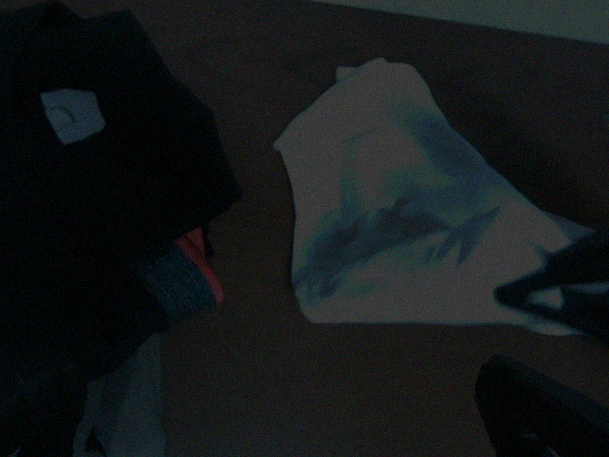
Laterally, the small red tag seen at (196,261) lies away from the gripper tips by six centimetres left.
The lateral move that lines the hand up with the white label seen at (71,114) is twelve centimetres left.
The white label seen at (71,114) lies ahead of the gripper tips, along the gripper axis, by seventeen centimetres.
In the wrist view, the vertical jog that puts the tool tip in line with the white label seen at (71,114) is three centimetres up.
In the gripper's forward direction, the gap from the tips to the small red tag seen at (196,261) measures eighteen centimetres.
